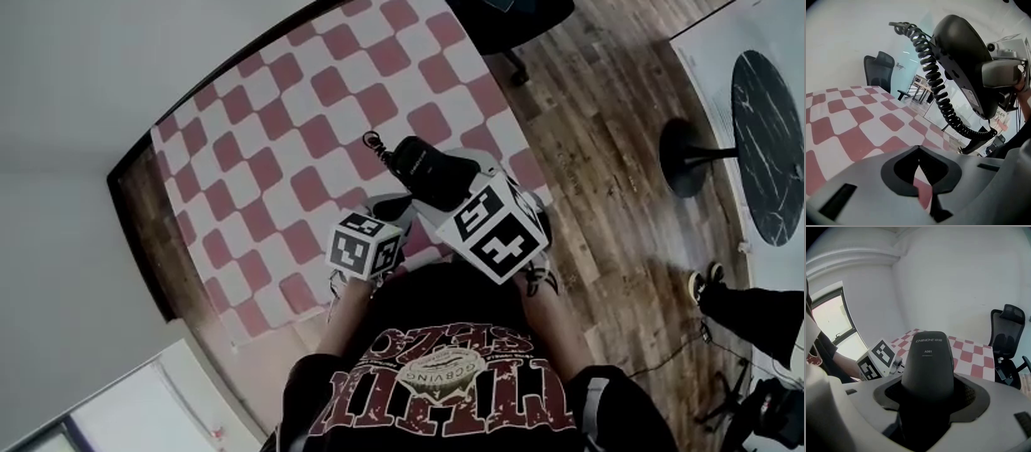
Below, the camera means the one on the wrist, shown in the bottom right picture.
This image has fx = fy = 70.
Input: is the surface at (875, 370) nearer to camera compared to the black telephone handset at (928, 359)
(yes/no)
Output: No
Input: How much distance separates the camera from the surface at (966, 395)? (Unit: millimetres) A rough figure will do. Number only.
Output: 48
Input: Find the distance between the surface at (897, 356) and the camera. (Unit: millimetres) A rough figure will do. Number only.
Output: 186
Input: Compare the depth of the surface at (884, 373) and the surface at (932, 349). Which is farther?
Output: surface at (884, 373)
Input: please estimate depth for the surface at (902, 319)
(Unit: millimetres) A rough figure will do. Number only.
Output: 1701
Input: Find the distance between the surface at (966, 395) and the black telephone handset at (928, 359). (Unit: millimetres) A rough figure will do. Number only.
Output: 64
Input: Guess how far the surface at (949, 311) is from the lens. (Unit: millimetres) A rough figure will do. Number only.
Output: 895
